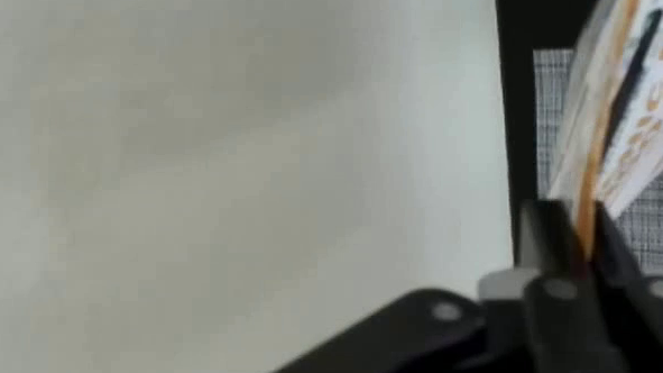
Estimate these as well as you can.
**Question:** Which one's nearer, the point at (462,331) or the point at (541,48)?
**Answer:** point at (462,331)

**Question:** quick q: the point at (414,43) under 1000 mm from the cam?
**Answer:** yes

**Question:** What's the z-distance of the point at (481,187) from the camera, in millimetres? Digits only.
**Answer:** 571

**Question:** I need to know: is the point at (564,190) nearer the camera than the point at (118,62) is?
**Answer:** yes

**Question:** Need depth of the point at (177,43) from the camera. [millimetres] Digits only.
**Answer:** 338

